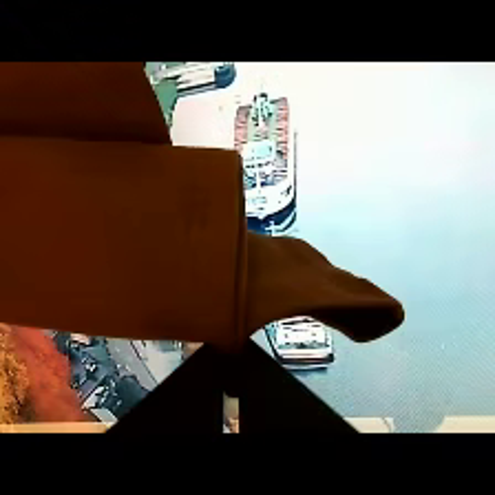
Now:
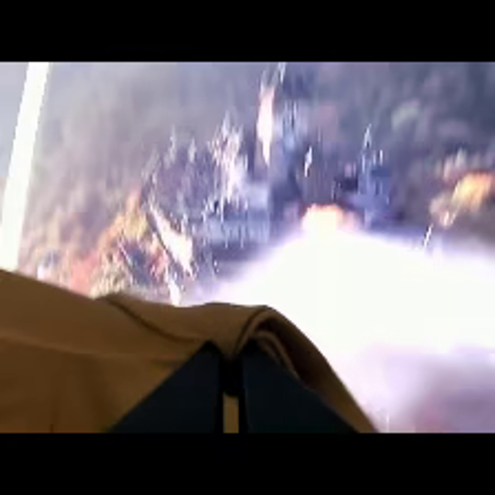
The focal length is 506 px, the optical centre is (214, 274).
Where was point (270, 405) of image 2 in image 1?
on the gripper
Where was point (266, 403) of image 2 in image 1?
on the gripper
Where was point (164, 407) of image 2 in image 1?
on the gripper
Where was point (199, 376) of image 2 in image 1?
on the gripper
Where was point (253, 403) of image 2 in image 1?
on the gripper
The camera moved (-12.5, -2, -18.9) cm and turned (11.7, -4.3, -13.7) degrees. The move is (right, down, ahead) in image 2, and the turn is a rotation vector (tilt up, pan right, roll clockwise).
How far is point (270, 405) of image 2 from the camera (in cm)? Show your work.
In image 1: it moves with the camera, so can't triangulate
Estimated depth ≈ 11.4 cm
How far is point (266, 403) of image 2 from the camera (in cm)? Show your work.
In image 1: it moves with the camera, so can't triangulate
Estimated depth ≈ 11.6 cm
